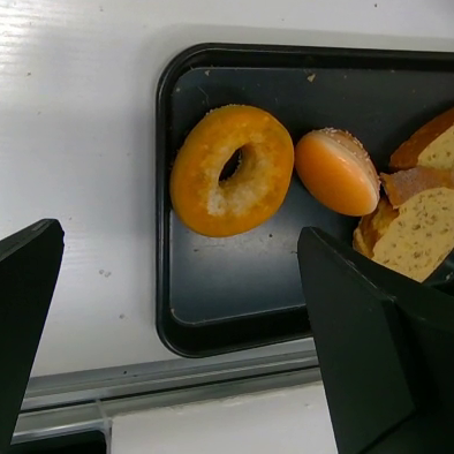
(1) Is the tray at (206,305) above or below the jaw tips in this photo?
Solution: Below.
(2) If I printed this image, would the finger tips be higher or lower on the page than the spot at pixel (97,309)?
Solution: Higher.
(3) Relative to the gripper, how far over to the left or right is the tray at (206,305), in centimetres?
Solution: right 1.4
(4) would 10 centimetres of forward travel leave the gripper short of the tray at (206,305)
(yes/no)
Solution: No.
